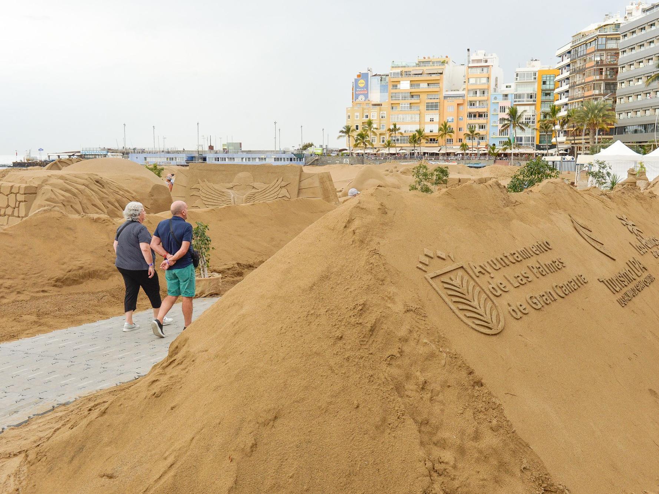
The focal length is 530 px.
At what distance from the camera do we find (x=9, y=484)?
3083mm

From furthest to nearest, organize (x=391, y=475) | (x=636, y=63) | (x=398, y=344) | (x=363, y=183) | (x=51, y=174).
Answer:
(x=636, y=63) > (x=363, y=183) > (x=51, y=174) > (x=398, y=344) > (x=391, y=475)

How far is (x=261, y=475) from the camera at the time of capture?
2.64 meters

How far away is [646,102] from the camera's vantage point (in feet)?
146

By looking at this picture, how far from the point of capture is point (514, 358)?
3531mm

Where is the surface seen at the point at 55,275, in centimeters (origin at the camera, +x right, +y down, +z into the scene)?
(-451, 48, 878)

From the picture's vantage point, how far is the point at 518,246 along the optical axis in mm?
4732

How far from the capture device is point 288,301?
3528mm

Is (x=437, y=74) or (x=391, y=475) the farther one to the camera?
(x=437, y=74)

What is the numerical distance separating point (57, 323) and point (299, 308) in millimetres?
5060

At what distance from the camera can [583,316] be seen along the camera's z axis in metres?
4.43

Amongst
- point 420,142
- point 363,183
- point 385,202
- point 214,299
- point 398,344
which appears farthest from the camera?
point 420,142

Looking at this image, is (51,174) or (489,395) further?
(51,174)

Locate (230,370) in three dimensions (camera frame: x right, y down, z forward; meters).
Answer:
(-0.60, 0.74, 3.17)

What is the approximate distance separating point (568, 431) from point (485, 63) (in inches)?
2852

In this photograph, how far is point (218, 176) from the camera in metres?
15.9

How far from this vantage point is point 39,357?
18.2ft

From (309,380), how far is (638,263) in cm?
513

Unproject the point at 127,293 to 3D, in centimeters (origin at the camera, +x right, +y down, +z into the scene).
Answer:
(-245, 57, 645)

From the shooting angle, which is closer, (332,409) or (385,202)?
(332,409)

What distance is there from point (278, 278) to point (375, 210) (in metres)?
0.91

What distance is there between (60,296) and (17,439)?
513 cm

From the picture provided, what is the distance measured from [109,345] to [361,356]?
383cm
